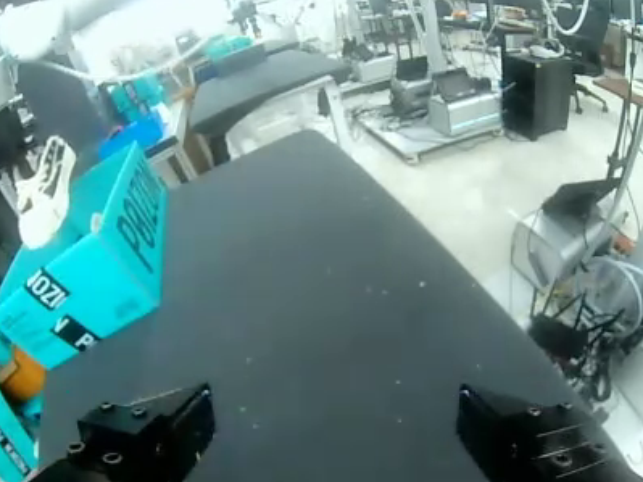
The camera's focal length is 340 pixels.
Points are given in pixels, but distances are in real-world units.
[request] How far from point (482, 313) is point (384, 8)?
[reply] 3862 mm
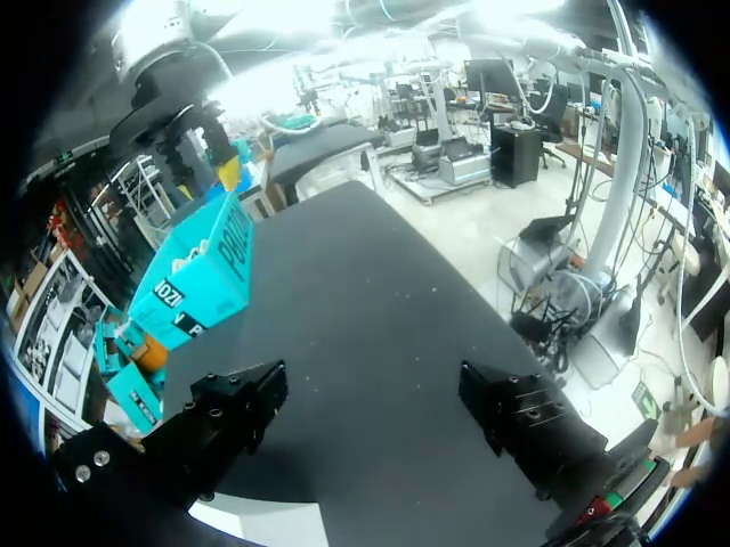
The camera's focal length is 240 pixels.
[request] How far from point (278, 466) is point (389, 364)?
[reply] 217 mm
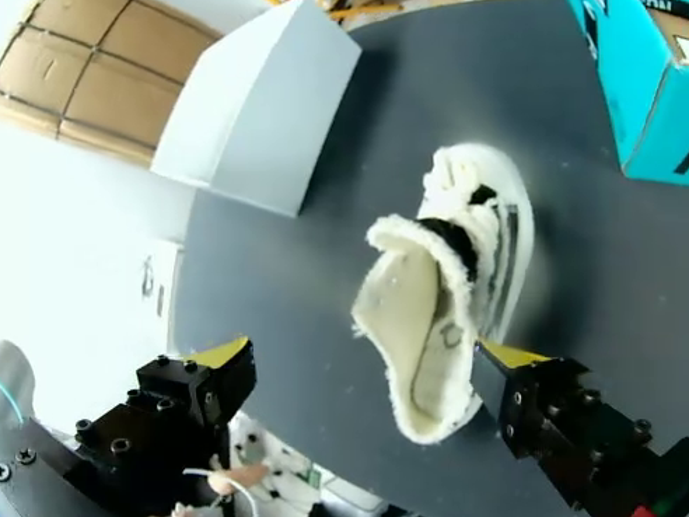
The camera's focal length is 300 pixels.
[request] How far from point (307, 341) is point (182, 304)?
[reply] 428 mm
